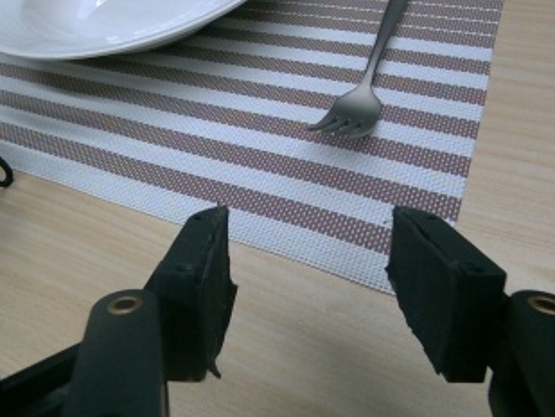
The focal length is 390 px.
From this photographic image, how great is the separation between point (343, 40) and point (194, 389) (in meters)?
0.196

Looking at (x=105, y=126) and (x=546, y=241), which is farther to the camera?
(x=105, y=126)

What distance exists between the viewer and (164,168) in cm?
18.6

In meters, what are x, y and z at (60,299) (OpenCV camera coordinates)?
(-0.086, 0.036, 0.153)

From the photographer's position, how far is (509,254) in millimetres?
140

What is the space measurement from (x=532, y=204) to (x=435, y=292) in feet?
0.333

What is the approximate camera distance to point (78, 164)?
0.195 meters

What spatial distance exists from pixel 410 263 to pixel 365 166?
87 millimetres

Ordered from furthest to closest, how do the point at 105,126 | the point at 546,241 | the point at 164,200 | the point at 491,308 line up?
the point at 105,126 → the point at 164,200 → the point at 546,241 → the point at 491,308

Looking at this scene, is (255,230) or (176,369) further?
(255,230)

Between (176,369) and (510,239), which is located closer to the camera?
(176,369)

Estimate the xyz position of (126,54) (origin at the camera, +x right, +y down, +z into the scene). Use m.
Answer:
(-0.096, -0.097, 0.246)

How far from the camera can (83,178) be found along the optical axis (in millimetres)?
189

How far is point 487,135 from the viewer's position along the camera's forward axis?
0.172 meters

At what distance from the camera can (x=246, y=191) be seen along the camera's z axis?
17.1 centimetres

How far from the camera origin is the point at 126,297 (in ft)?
0.225

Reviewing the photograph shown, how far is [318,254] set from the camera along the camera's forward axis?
0.491 ft

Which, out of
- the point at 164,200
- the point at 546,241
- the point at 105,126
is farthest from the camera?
the point at 105,126

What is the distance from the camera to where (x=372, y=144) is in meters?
0.177

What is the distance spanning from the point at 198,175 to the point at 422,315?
0.124 m

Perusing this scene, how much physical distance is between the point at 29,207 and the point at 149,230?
0.066 metres

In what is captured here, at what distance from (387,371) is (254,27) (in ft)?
0.691

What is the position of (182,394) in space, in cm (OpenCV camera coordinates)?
(-3.1, 6.1, 12.7)
